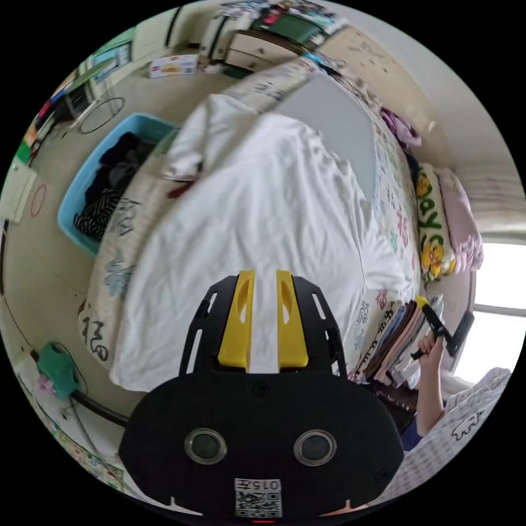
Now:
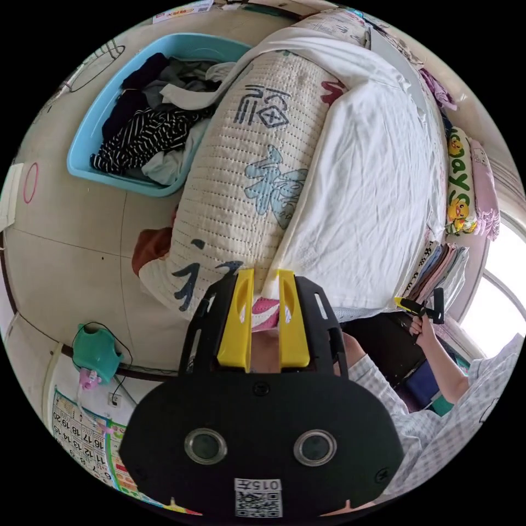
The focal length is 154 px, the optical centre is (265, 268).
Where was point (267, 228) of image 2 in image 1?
[112, 308]
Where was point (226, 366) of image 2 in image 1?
on the gripper
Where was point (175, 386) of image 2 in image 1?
on the gripper
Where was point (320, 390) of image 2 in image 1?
on the gripper
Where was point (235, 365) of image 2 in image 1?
on the gripper
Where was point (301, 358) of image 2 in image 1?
on the gripper
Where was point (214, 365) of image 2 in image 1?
on the gripper
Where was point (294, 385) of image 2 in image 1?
on the gripper
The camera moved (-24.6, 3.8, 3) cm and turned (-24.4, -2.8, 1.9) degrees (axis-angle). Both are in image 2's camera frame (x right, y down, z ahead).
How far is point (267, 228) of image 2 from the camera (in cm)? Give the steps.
In image 1: (112, 308)
Lens distortion: too large to triangulate
Depth ~ 16.8 cm
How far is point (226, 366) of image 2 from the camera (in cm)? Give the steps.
In image 1: it moves with the camera, so can't triangulate
Depth ~ 6.0 cm
